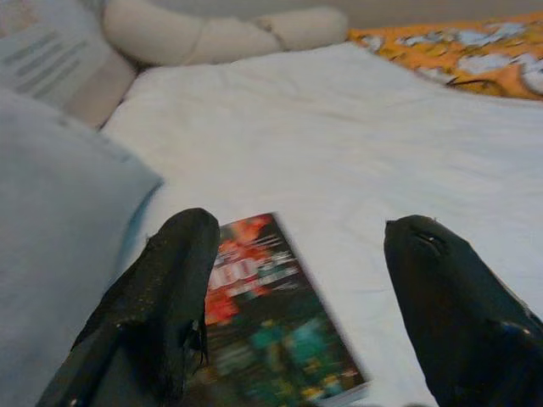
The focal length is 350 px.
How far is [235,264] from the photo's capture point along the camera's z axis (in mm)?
347

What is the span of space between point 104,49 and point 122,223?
2.486ft

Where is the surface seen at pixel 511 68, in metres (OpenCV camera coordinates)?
(0.488, -0.283, 0.699)

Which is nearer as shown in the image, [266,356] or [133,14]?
[266,356]

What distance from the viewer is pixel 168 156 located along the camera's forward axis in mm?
584

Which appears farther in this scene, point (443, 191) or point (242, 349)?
point (443, 191)

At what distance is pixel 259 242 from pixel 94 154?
0.200 m

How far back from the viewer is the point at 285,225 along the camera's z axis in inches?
16.29

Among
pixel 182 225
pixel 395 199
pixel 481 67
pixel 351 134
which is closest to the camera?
pixel 182 225

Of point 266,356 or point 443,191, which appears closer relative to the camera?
point 266,356

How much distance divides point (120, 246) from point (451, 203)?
0.395 m

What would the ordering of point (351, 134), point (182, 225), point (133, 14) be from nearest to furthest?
point (182, 225), point (351, 134), point (133, 14)

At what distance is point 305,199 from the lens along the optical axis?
45.7 cm

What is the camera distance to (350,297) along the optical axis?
325mm

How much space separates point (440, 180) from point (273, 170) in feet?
0.777

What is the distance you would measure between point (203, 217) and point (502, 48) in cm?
115.5

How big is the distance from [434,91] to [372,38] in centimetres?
46.3

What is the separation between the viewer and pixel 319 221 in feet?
1.367

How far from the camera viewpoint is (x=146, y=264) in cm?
7.1

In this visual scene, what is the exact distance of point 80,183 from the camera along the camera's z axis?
324 mm

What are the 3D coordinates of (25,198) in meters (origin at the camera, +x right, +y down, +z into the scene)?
(-0.190, -0.005, 0.263)

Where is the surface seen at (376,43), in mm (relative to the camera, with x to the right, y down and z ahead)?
(323, -508, 1071)

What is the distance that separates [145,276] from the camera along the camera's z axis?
0.067 m
